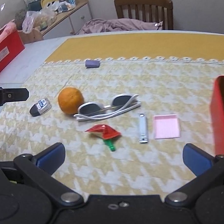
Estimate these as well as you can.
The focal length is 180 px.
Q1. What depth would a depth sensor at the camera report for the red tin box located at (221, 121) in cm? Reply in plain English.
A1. The depth of the red tin box located at (221, 121) is 21.5 cm.

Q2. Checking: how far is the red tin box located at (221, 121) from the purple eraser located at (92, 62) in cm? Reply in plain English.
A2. Taking depth into account, the red tin box located at (221, 121) and the purple eraser located at (92, 62) are 36.5 cm apart.

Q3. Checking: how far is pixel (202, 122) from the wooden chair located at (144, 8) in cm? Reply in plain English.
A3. The 3D distance between pixel (202, 122) and the wooden chair located at (144, 8) comes to 105.1 cm.

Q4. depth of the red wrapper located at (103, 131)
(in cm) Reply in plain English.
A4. The red wrapper located at (103, 131) appears at a camera distance of 30.0 cm.

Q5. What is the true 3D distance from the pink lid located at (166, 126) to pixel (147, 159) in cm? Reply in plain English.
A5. Measured in 3D, the distance from the pink lid located at (166, 126) to pixel (147, 159) is 6.9 cm.

